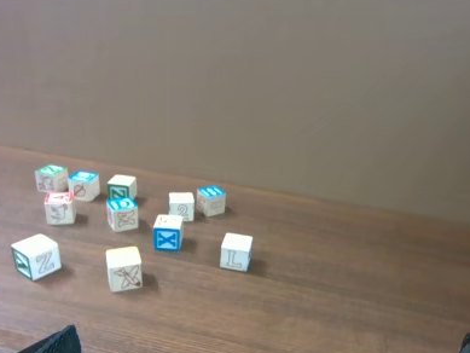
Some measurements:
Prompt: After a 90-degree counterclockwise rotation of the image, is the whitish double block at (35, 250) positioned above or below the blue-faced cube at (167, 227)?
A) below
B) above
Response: A

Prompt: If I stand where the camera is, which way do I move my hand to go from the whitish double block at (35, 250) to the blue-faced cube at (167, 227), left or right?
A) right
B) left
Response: A

